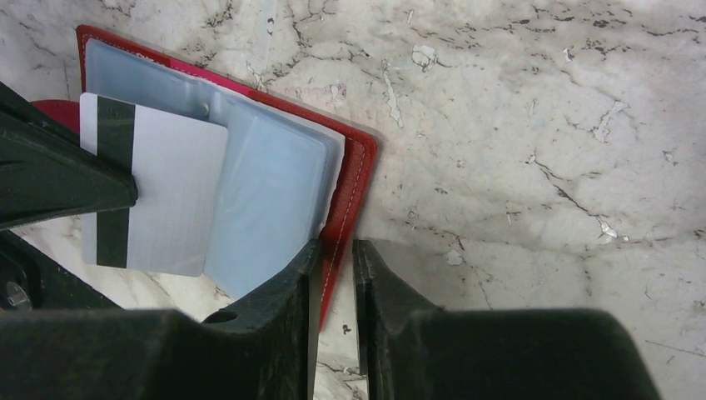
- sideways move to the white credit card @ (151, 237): 8.8 cm to the left
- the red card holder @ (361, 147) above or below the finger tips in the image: above
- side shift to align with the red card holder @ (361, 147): 0.9 cm to the right
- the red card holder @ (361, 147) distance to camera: 13.6 cm
